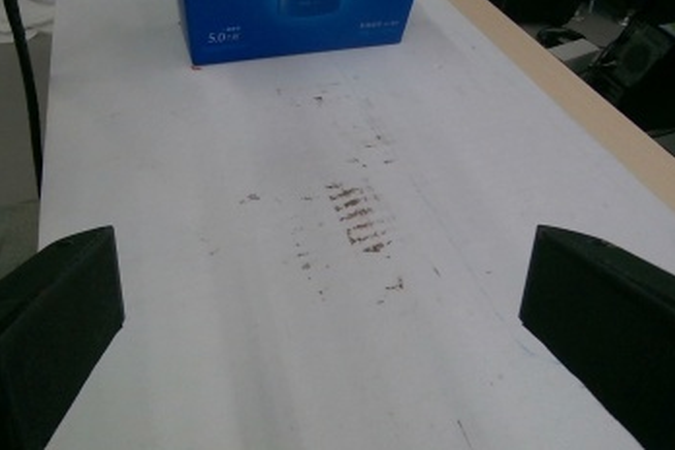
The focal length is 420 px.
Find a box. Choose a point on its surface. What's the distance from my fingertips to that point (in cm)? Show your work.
Where the fingertips would meet: at (315, 241), depth ≈ 11.2 cm
Box: at (247, 20), depth ≈ 42.2 cm
Forward = object depth − fingertip depth = 42.2 − 11.2 = 31.0 cm
Right of the fingertips ≈ -4.4 cm
Down from the fingertips ≈ -20.3 cm
Total distance = √(forward² + right² + down²) = √(31.0² + (-4.4)² + (-20.3)²) = 37.3 cm
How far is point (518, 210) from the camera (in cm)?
34.7
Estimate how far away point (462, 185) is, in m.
0.360
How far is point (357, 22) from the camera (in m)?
0.456
